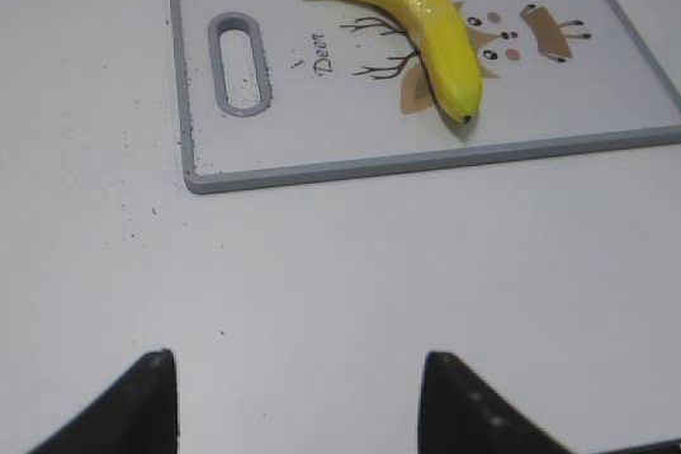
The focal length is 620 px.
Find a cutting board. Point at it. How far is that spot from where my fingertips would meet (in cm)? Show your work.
Where the fingertips would meet: pixel (298, 401), depth: about 12.0 cm
Cutting board: pixel (299, 91), depth: about 45.6 cm
Ahead = object depth - fingertip depth = 45.6 - 12.0 = 33.6 cm
Right of the fingertips: about 0.7 cm
Down from the fingertips: about -13.6 cm
Straight-line distance = sqrt(ahead^2 + right^2 + down^2) = sqrt(33.6^2 + 0.7^2 + (-13.6)^2) = 36.3 cm
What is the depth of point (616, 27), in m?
0.49
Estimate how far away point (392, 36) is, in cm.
48.4
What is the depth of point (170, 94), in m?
0.46
